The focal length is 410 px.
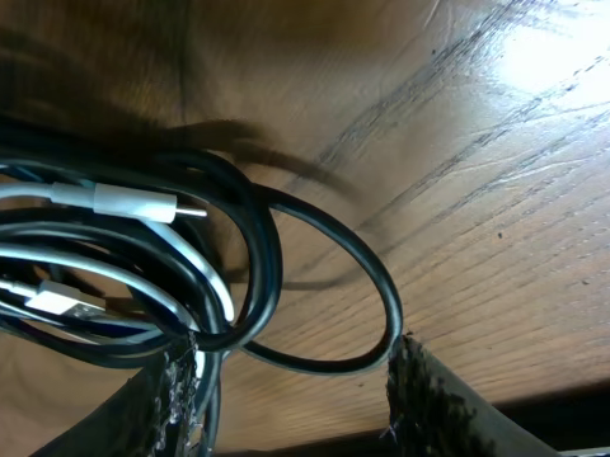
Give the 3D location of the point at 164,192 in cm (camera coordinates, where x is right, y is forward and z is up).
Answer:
(-3.0, 8.7, 0.8)

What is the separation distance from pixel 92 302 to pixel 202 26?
0.367 ft

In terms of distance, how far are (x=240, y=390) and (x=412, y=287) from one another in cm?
13.4

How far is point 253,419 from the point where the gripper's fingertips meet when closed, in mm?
183

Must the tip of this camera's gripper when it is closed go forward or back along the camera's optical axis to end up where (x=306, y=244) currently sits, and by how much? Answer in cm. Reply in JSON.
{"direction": "forward", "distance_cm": 2.0}

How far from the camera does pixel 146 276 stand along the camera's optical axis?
106 millimetres

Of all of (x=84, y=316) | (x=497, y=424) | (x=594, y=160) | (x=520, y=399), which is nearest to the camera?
(x=497, y=424)

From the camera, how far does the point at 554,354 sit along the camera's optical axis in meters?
0.140

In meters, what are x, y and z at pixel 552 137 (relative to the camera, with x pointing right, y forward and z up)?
(0.047, 0.080, 0.017)

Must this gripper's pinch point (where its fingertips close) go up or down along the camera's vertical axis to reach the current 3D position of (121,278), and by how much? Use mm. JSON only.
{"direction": "up", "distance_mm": 22}

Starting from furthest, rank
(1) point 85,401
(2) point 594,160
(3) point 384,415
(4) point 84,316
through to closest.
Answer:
1. (1) point 85,401
2. (3) point 384,415
3. (4) point 84,316
4. (2) point 594,160

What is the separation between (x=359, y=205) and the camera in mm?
101

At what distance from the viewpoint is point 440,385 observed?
72 mm

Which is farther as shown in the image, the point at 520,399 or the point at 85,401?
the point at 85,401

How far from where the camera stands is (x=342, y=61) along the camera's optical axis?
0.244ft

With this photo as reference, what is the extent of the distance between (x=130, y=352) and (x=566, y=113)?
15.0cm

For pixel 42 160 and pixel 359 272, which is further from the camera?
pixel 359 272

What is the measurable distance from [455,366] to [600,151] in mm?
102

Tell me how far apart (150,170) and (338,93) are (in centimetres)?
4.1

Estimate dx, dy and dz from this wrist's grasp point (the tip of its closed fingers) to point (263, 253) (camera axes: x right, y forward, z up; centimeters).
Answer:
(-0.4, -0.5, 2.9)

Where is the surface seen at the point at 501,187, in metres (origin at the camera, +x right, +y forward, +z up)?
(0.042, 0.091, 0.009)

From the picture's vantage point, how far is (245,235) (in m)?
0.089

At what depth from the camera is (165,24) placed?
0.074 m

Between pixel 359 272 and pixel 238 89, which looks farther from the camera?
pixel 359 272

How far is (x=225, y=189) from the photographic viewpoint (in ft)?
0.289

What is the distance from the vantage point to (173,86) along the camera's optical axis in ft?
0.272

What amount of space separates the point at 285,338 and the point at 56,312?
0.276ft
